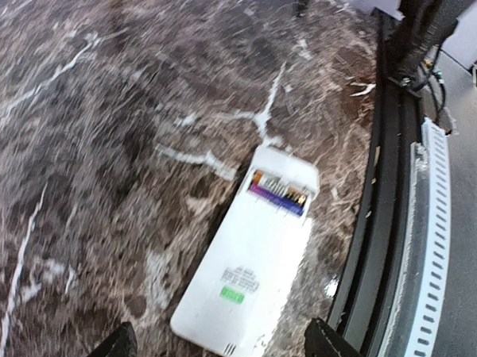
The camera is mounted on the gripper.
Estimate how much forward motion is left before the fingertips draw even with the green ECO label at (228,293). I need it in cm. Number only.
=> 5.8
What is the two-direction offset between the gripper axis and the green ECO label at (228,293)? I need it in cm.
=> right by 0.5 and down by 3.6
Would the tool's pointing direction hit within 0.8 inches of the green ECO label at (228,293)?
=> No.
